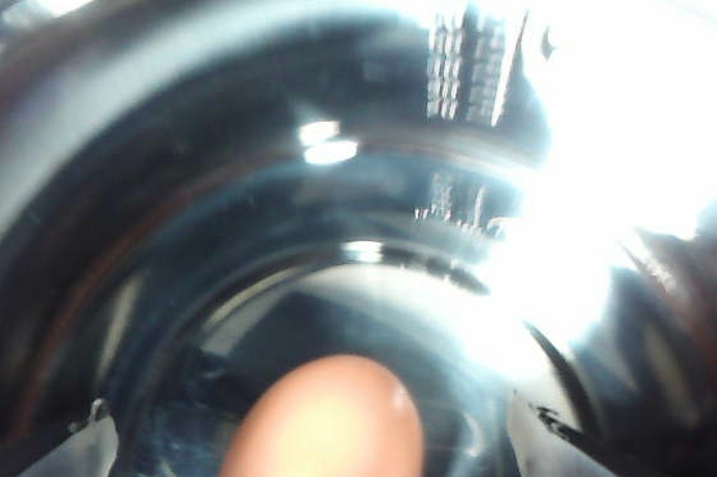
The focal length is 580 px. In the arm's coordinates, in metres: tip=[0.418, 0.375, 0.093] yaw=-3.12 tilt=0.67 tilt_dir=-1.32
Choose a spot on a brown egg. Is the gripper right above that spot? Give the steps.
Brown egg: pixel (318, 475)
Where the gripper would land: (316, 417)
Gap right in the picture: about 0.004 m
Gap up in the picture: about -0.012 m
Picture right, in the arm's axes = (cos(yaw), sin(yaw)) = (cos(-3.12), sin(-3.12)) = (-1.000, -0.022)
Picture up, in the arm's axes = (-sin(yaw), cos(yaw)) = (0.022, -1.000)
Move = gap right * picture right + gap up * picture up = 0.004 * (-1.000, -0.022) + (-0.012) * (0.022, -1.000) = (-0.004, 0.012) m
Target = tip + move = (0.418, 0.375) + (-0.004, 0.012) = (0.414, 0.387) m
Length of the move = sqrt((-0.004)^2 + 0.012^2) = 0.013 m
Lined up (within 0.02 m)? 0.013 < 0.02, so yes
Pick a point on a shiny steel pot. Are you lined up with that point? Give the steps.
Shiny steel pot: pixel (217, 192)
Where the gripper would land: (316, 417)
Gap right in the picture: about -0.030 m
Gap up in the picture: about 0.064 m
Picture right, in the arm's axes = (cos(yaw), sin(yaw)) = (cos(-3.12), sin(-3.12)) = (-1.000, -0.022)
Picture up, in the arm's axes = (-sin(yaw), cos(yaw)) = (0.022, -1.000)
Move = gap right * picture right + gap up * picture up = -0.030 * (-1.000, -0.022) + 0.064 * (0.022, -1.000) = (0.031, -0.063) m
Target = tip + move = (0.418, 0.375) + (0.031, -0.063) = (0.449, 0.312) m
Length of the move = sqrt(0.031^2 + (-0.063)^2) = 0.070 m
Lined up (within 0.02 m)? 0.070 >= 0.02, so no
